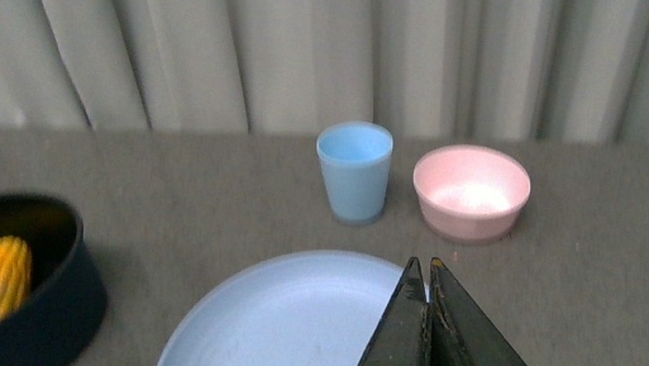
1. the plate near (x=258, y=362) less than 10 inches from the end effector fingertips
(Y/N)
N.
